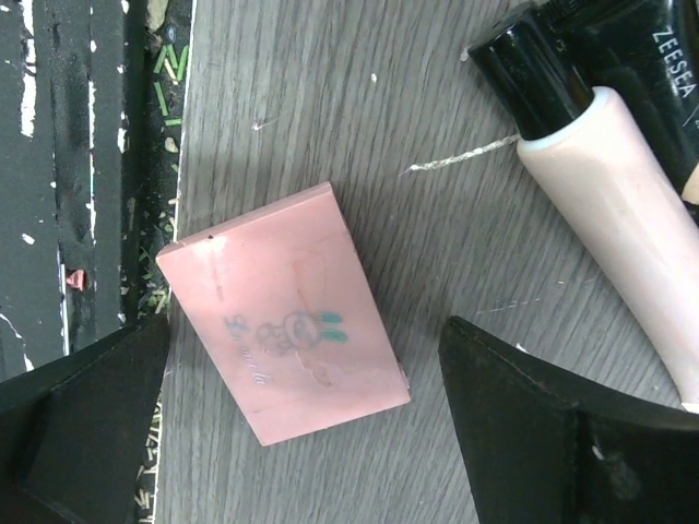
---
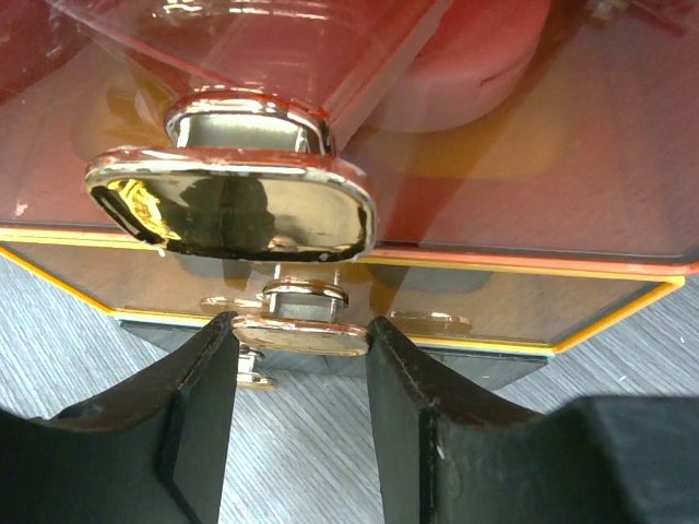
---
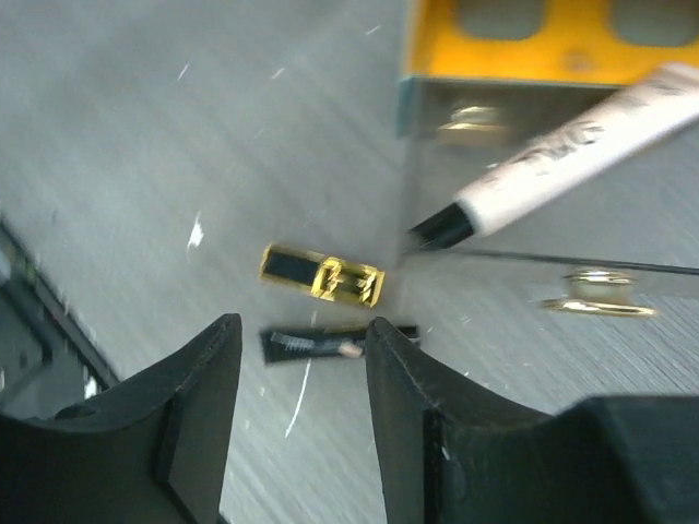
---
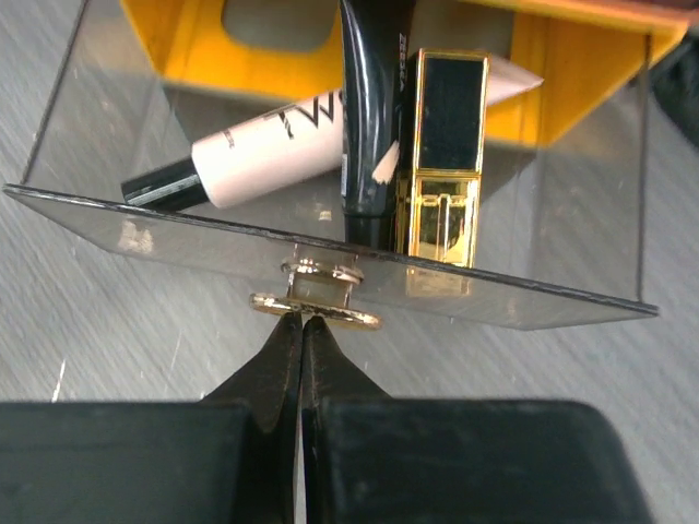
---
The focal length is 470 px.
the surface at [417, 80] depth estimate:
14.0 centimetres
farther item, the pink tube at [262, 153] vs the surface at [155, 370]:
The surface at [155, 370]
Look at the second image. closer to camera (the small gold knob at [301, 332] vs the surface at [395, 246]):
The surface at [395, 246]
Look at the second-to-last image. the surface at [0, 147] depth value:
32.9 centimetres
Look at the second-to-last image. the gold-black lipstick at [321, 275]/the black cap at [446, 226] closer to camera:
The black cap
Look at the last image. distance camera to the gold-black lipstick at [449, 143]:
14.0 centimetres
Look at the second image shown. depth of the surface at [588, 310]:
13.0 centimetres
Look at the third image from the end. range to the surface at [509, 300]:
12.7 centimetres
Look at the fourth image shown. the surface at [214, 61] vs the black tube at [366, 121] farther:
The surface at [214, 61]
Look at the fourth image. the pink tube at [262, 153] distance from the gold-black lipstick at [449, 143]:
5.8 centimetres
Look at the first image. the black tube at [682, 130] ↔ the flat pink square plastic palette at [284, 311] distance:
10.7 centimetres
